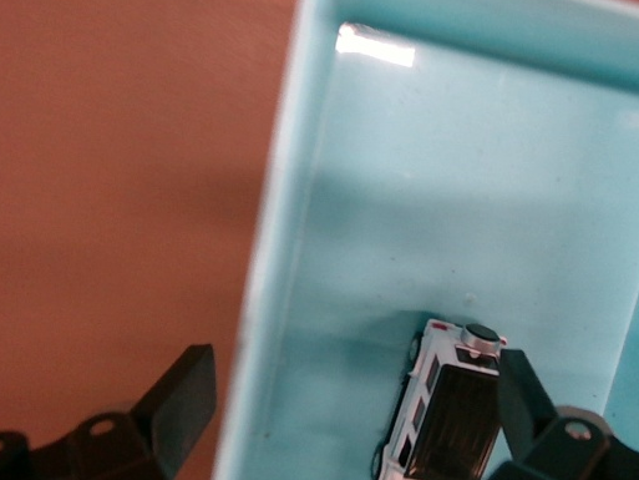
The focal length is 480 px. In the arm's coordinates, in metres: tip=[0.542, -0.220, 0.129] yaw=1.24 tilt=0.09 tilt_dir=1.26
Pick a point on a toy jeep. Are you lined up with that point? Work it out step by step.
Toy jeep: pixel (442, 419)
Where the gripper would land: (352, 260)
Gap right in the picture ≈ 0.045 m
Gap up in the picture ≈ -0.075 m
Picture right, in the arm's axes = (cos(yaw), sin(yaw)) = (cos(1.24), sin(1.24)) = (0.325, 0.946)
Picture up, in the arm's axes = (-sin(yaw), cos(yaw)) = (-0.946, 0.325)
Move = gap right * picture right + gap up * picture up = 0.045 * (0.325, 0.946) + (-0.075) * (-0.946, 0.325) = (0.086, 0.018) m
Goal = tip + move = (0.542, -0.220) + (0.086, 0.018) = (0.628, -0.202) m
Distance to move = sqrt(0.086^2 + 0.018^2) = 0.088 m
Lined up (within 0.02 m)? 0.088 >= 0.02, so no
